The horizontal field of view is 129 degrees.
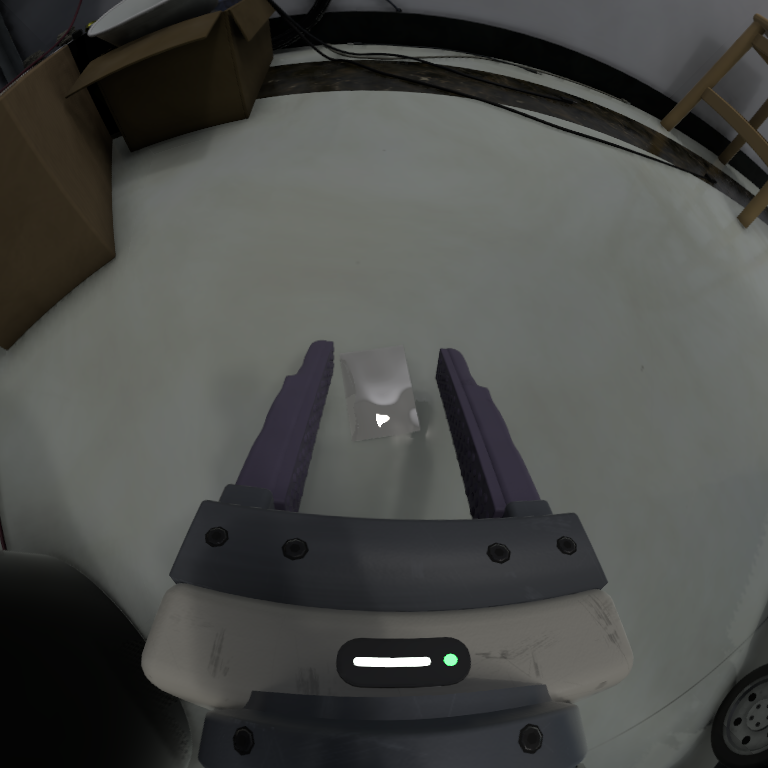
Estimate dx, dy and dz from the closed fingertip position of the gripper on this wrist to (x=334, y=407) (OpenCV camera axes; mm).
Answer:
(-30, 26, 30)

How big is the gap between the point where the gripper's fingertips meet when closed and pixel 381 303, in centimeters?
6.8

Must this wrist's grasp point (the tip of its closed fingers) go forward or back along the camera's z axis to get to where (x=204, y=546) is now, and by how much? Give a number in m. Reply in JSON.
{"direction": "back", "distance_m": 0.117}

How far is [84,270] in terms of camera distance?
0.210 m

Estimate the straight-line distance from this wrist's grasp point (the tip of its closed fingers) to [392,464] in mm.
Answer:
62

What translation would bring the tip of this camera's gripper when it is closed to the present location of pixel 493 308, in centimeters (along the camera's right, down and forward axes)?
(7.6, -4.1, 5.9)

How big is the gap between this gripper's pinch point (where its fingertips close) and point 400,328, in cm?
5.5

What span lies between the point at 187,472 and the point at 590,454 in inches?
10.21

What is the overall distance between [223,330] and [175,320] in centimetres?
4.3

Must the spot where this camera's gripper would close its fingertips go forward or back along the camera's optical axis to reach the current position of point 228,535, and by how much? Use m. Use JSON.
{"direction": "back", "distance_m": 0.114}

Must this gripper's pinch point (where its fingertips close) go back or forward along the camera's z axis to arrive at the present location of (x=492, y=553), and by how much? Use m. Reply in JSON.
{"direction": "back", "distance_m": 0.113}

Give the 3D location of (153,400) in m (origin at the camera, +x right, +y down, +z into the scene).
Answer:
(-0.154, 0.011, 0.191)

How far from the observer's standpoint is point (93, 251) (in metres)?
0.204

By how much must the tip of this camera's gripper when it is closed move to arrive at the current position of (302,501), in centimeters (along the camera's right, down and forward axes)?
(-4.7, 7.8, 1.2)

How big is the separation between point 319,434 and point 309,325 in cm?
7.1

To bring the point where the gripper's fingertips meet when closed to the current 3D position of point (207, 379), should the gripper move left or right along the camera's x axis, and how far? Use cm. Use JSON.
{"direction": "left", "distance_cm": 11.4}

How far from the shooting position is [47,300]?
0.199 metres

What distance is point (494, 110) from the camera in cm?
33.6

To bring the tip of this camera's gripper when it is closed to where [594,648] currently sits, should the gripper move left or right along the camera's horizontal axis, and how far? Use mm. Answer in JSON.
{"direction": "right", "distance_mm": 33}

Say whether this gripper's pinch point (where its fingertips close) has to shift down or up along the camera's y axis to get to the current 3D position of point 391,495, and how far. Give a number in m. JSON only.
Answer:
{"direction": "down", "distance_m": 0.075}
